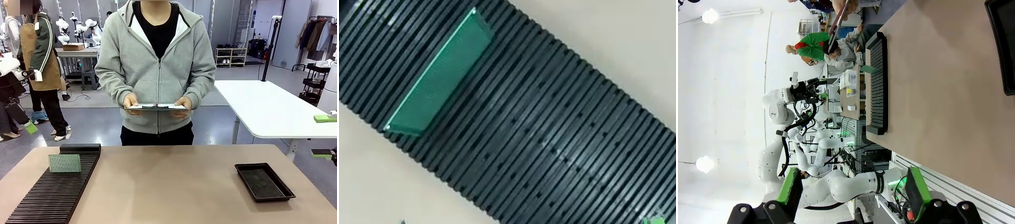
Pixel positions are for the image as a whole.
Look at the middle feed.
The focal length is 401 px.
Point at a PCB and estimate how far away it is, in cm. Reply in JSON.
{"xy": [438, 73], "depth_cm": 32.3}
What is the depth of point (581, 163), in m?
0.385
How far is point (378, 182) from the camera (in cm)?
38.7
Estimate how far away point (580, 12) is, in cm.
40.1
